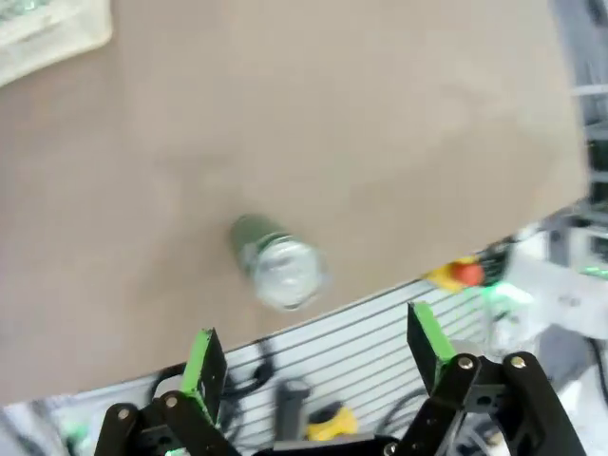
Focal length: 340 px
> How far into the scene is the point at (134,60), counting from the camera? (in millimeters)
282
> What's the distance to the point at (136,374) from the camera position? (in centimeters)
33.0
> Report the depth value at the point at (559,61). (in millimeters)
486
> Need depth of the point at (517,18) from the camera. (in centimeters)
43.7
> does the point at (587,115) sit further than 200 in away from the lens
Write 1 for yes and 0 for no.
0
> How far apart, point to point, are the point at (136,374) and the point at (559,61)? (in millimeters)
866
